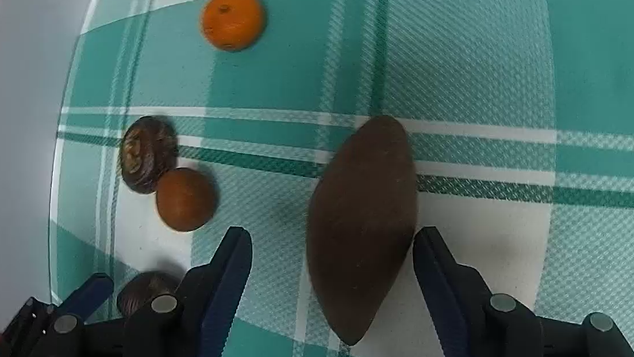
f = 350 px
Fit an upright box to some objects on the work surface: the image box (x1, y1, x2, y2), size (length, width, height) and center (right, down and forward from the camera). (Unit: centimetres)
- small brown ball: [156, 168, 217, 231], [3.0, 2.2, 2.5], [-6.3, 1.2, 16.8] cm

